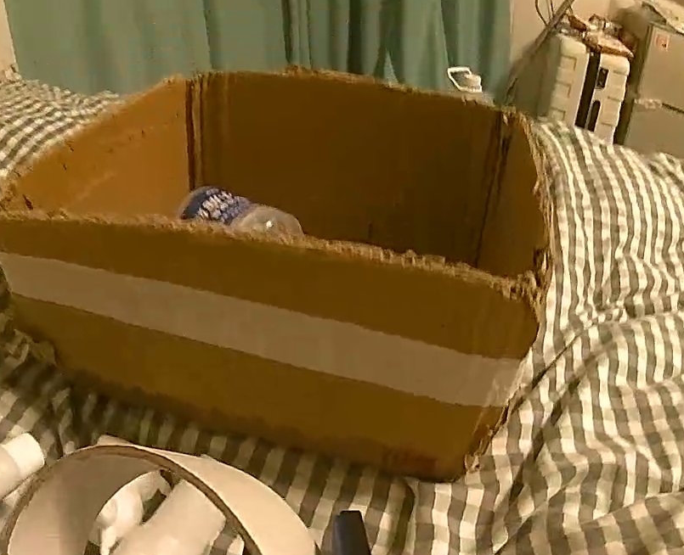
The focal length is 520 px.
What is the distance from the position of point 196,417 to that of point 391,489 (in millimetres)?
120

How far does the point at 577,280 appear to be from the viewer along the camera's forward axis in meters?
0.42

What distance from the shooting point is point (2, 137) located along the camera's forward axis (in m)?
0.48

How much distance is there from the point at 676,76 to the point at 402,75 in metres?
1.12

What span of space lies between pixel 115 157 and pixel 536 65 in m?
2.15

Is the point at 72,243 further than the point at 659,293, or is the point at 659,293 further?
the point at 659,293

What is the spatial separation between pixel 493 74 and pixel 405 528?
2201mm

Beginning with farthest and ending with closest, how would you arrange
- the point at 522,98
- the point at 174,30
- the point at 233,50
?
the point at 522,98, the point at 233,50, the point at 174,30

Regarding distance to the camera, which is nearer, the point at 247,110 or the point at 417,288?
the point at 417,288

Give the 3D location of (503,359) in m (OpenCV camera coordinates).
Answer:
(0.067, 0.032, 0.207)

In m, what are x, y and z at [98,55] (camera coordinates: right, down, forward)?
(-0.566, -0.571, 1.101)

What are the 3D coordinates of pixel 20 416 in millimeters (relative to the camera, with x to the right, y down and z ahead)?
(-201, 79, 275)

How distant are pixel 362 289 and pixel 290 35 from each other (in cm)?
231.6

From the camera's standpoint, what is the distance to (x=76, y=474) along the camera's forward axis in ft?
0.36

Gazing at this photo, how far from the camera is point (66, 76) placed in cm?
102.2

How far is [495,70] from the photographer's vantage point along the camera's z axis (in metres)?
2.08

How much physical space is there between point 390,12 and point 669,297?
2.00 meters

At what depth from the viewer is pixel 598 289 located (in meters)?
0.43

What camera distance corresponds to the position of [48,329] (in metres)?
0.26

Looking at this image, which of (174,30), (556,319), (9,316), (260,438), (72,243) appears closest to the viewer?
(72,243)

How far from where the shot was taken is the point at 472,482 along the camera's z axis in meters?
0.27

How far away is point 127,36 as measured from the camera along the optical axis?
117.6cm

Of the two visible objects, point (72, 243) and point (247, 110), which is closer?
point (72, 243)
